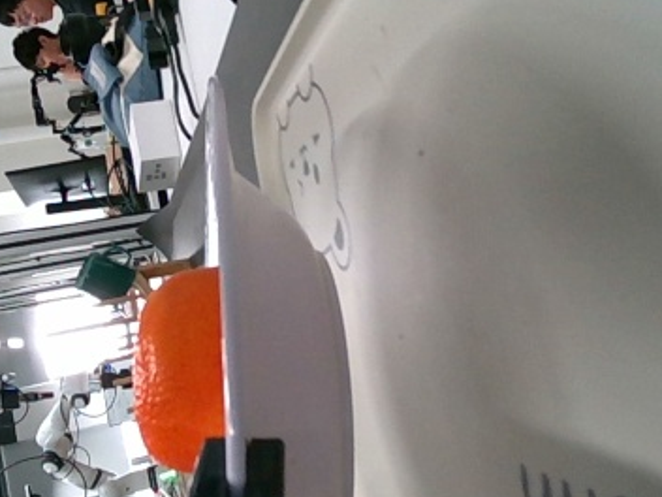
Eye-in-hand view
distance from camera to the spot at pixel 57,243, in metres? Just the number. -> 1.377
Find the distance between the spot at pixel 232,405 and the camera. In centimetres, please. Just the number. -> 15.7
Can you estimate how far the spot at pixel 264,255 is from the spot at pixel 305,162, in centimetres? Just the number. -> 19.9
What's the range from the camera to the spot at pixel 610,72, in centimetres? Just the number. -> 15.2
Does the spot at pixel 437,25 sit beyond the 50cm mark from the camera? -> No.
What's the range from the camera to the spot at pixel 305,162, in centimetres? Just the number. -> 38.1
